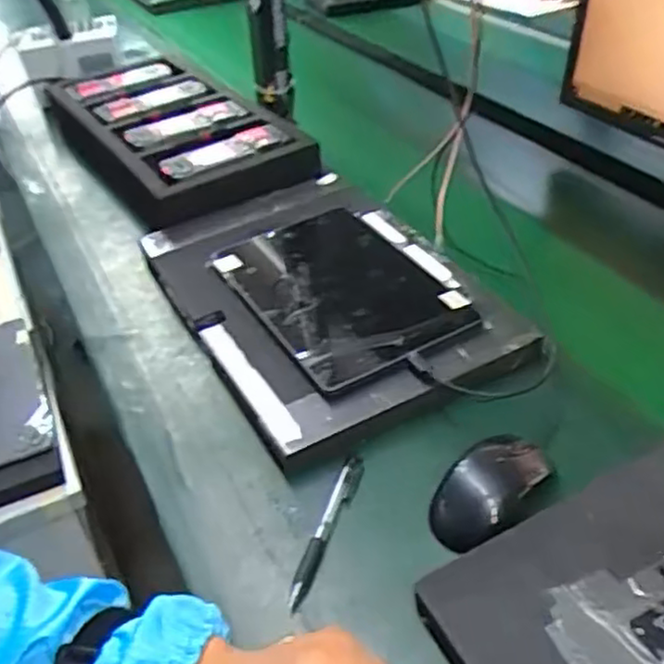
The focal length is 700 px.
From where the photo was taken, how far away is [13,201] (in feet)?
4.486

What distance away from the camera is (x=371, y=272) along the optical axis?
2.209 ft

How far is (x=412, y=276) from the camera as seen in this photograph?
2.152 feet

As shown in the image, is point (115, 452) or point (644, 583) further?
point (115, 452)

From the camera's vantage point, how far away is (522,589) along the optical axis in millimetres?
435

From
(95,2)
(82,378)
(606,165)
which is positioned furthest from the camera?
(82,378)

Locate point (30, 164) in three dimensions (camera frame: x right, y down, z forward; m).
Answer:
(-0.455, -0.252, 1.051)

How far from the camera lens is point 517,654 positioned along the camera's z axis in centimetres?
41.1

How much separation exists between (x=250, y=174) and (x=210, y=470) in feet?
1.341

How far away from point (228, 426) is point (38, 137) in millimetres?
703

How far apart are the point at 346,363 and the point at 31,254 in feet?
3.542

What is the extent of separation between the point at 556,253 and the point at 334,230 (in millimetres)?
237

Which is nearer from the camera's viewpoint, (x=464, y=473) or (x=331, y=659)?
(x=331, y=659)

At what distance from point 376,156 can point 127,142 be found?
499 mm

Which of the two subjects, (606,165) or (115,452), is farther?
(115,452)

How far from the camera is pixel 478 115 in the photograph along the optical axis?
3.127 ft

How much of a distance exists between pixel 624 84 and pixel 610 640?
89.4cm

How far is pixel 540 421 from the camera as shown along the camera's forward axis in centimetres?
57.5

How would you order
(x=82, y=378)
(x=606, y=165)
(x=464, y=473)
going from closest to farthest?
(x=464, y=473) → (x=606, y=165) → (x=82, y=378)

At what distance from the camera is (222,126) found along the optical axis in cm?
89.9

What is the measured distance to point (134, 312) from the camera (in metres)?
0.734

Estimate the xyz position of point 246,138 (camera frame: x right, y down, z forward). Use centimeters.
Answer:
(-10.4, -23.4, 84.6)

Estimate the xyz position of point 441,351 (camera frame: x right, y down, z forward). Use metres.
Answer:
(0.093, 0.017, 0.591)
